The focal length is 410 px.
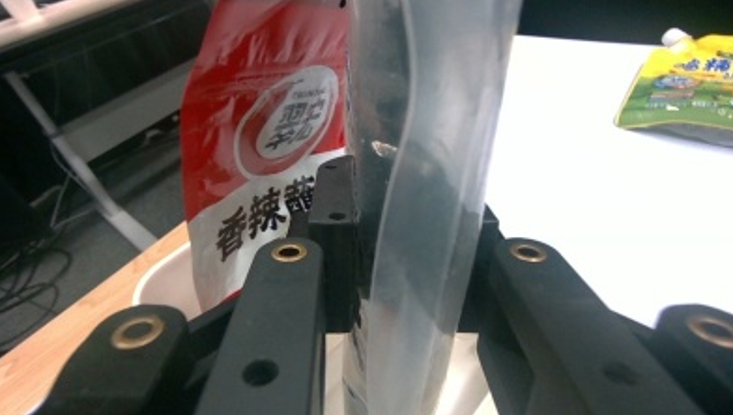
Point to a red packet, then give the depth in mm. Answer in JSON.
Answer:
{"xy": [264, 126], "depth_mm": 192}

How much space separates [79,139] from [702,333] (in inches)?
66.94

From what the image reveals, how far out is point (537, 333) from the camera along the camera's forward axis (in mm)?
61

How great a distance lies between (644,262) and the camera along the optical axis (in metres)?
0.290

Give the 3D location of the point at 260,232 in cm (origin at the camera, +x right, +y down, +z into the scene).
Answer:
(-6.0, 1.4, 22.9)

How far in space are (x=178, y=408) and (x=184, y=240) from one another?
15.44 inches

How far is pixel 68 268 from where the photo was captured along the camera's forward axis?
140.2 cm

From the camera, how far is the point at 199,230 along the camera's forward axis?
0.586 ft

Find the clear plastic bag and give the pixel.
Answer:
(432,126)

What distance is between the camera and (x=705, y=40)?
0.475m

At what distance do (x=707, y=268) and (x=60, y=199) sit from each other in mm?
2003

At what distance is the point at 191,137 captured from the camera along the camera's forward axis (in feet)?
0.523

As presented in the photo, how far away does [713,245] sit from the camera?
0.291 metres

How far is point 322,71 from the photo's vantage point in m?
0.200

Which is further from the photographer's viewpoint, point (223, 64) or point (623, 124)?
point (623, 124)

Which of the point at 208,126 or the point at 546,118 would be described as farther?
the point at 546,118

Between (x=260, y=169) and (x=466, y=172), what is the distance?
0.155m

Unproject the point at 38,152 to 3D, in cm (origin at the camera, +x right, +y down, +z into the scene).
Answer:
(-122.3, -20.6, 148.3)

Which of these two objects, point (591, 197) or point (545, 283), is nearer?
point (545, 283)
